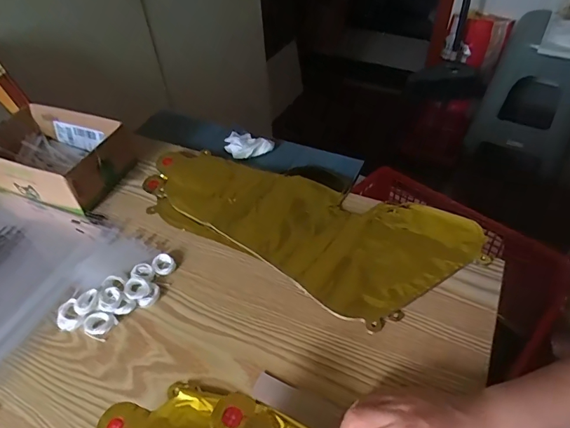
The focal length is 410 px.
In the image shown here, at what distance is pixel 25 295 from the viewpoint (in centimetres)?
48.3

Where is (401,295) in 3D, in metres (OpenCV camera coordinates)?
(0.127, 0.089, 0.444)

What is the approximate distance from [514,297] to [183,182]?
2.423 ft

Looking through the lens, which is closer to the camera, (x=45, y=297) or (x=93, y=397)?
(x=93, y=397)

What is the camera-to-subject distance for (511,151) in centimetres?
195.6

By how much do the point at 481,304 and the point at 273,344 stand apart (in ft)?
0.743

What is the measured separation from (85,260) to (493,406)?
461mm

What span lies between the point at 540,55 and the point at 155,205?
5.275 ft

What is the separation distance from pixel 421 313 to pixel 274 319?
15.5cm

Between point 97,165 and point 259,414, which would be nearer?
point 259,414

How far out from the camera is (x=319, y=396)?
1.240 feet

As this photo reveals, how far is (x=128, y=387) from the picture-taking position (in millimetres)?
395

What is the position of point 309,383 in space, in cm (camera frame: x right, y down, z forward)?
(2.3, 16.0, 38.7)

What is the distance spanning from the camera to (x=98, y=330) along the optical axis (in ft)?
1.432

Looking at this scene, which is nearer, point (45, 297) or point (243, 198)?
point (45, 297)

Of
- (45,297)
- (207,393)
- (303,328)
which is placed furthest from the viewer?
(45,297)

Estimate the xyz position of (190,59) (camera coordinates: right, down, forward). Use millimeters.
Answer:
(-287, -469, 1238)

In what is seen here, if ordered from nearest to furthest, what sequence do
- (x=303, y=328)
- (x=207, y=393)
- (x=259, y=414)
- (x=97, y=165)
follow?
(x=259, y=414)
(x=207, y=393)
(x=303, y=328)
(x=97, y=165)

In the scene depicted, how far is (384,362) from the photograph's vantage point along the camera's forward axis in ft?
1.305

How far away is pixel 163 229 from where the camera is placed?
0.540 m

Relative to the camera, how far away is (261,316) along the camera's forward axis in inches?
17.35

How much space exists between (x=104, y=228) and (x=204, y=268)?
0.161 metres

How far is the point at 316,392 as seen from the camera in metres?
0.380
